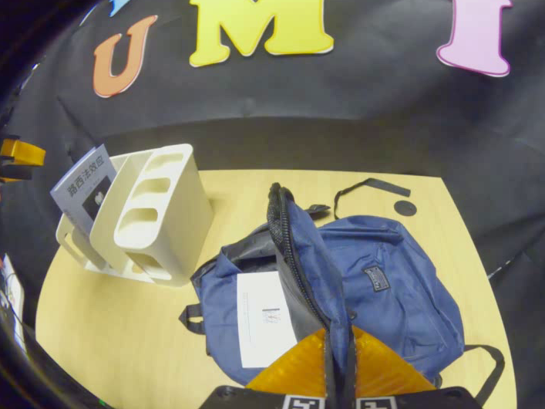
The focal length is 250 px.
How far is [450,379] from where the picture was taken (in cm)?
21.7

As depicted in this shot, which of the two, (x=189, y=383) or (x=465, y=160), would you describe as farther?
(x=465, y=160)

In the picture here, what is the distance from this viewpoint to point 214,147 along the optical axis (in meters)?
0.703

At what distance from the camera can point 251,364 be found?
28.9cm

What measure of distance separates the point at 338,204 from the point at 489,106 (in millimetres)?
468

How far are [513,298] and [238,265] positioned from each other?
0.892 meters

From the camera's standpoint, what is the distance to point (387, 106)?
49.3 centimetres

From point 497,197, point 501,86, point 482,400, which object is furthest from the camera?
point 497,197

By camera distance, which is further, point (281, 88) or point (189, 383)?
point (281, 88)

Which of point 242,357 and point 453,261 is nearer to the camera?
point 242,357

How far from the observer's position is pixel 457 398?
4.1cm

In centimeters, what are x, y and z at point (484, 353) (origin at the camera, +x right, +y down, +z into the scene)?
(32.5, 26.3, 22.8)

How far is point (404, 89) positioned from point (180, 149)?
1.595 ft

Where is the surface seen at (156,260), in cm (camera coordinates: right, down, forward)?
(-20.6, 9.7, 39.8)

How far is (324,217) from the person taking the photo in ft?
1.821

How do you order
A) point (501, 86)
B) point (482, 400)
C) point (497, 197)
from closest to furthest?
point (482, 400) < point (501, 86) < point (497, 197)

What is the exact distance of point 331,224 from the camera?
446 millimetres

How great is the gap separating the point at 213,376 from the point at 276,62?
696mm

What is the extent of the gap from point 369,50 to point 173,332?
72.6 cm

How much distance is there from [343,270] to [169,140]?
0.649m

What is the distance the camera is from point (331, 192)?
24.46 inches

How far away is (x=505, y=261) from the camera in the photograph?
57.7cm

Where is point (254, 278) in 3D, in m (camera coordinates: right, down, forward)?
(-0.033, 0.136, 0.405)
